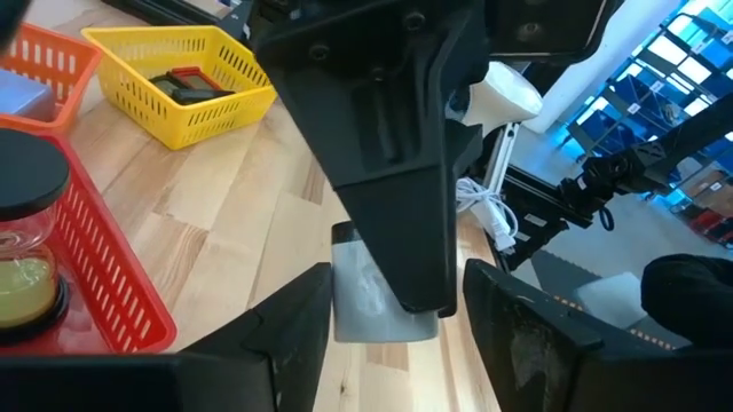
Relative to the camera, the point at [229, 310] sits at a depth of 25.3 cm.
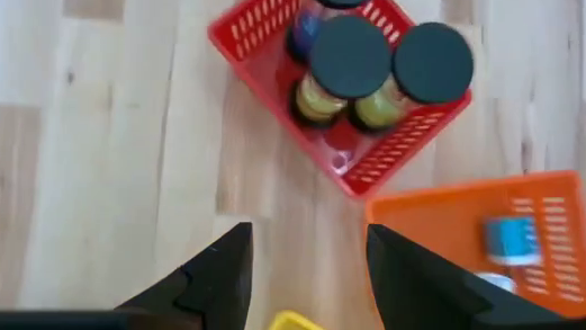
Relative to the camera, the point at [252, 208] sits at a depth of 28.5 cm.
